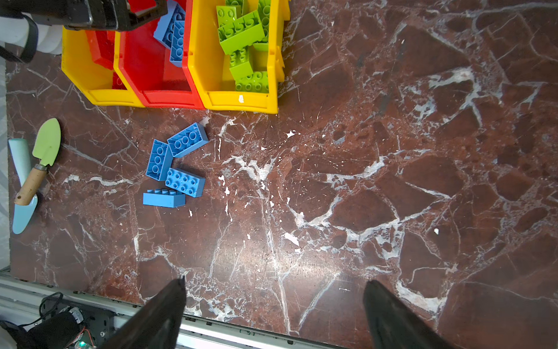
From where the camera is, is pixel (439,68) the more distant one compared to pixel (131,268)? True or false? False.
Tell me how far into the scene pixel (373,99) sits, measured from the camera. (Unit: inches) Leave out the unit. 11.6
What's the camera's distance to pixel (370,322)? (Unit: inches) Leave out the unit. 3.5
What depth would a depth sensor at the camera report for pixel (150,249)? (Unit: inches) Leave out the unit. 14.9
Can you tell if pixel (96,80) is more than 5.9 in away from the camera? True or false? True.
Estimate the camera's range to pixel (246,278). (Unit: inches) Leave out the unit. 13.3
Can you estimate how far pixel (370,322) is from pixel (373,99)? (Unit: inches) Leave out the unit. 11.0
